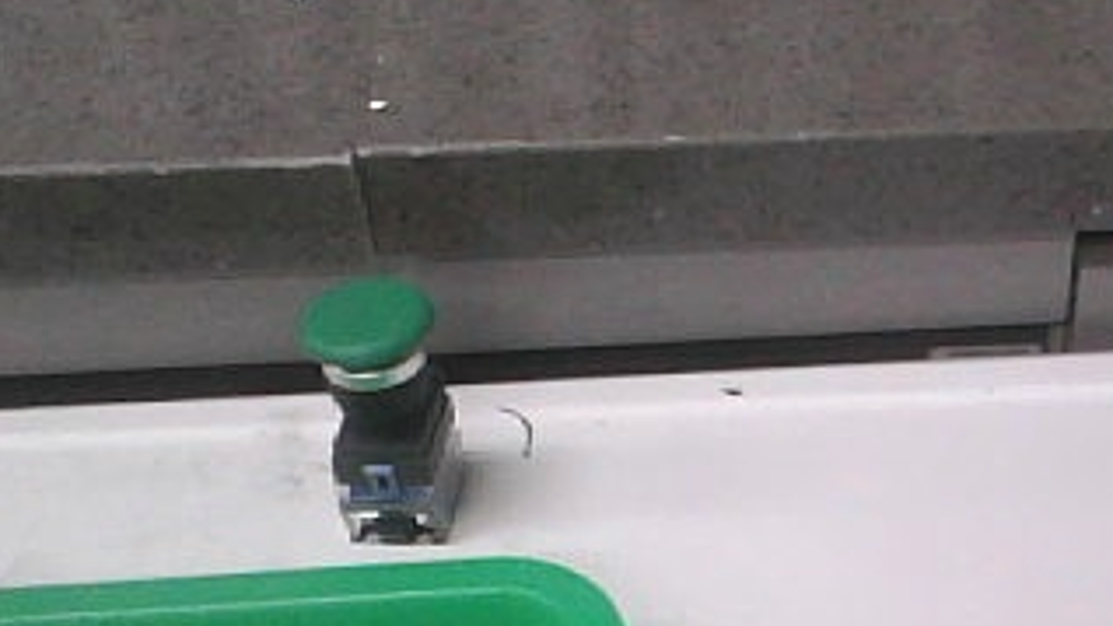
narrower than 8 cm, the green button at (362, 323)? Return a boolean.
true
